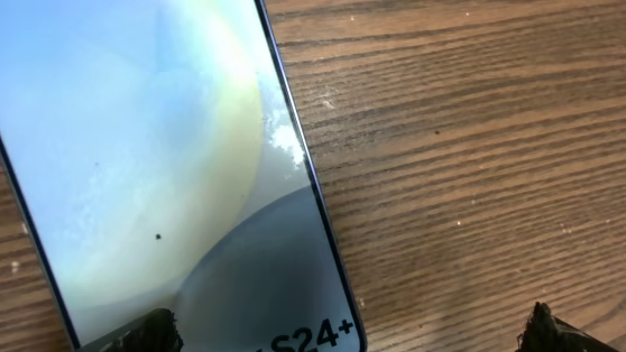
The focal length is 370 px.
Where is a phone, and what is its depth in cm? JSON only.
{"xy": [153, 149], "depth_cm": 9.9}
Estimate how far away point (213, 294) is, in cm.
10.3
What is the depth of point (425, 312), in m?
0.124
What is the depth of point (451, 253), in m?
0.125
